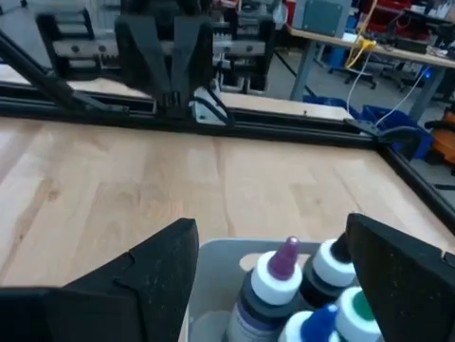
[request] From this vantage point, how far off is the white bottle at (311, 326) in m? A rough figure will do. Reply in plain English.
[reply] Looks like 0.14 meters.
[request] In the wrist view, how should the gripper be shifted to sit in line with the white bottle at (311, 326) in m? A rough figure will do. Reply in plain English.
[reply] You'd go 0.02 meters to the right and 0.06 meters down.
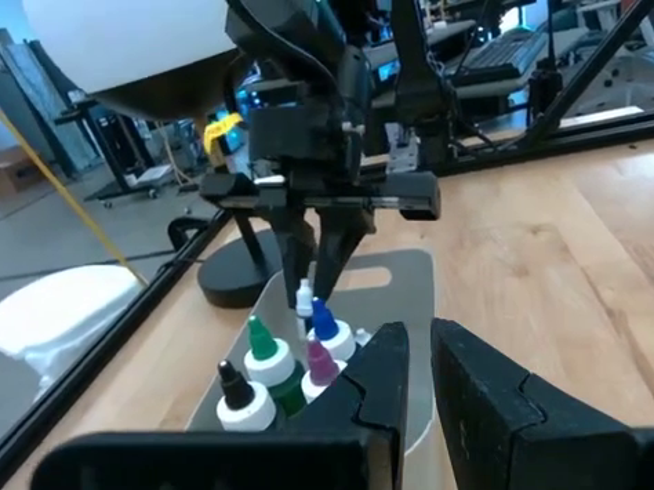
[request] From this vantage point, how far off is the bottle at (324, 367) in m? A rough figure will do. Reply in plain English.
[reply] Looks like 0.23 meters.
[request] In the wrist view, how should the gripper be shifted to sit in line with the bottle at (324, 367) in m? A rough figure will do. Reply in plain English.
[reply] You'd go 0.03 meters to the left and 0.08 meters down.
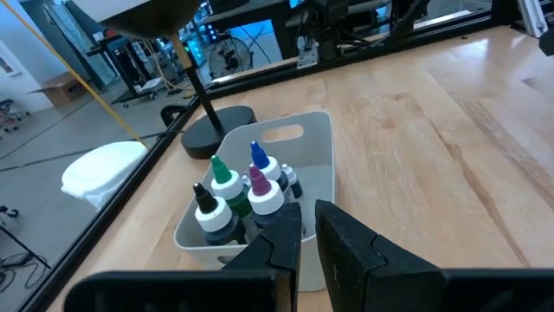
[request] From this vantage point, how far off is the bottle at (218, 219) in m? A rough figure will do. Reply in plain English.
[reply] Looks like 0.23 meters.
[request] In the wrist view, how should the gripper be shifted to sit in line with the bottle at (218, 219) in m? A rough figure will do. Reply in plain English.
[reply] You'd go 0.06 meters to the left and 0.07 meters down.
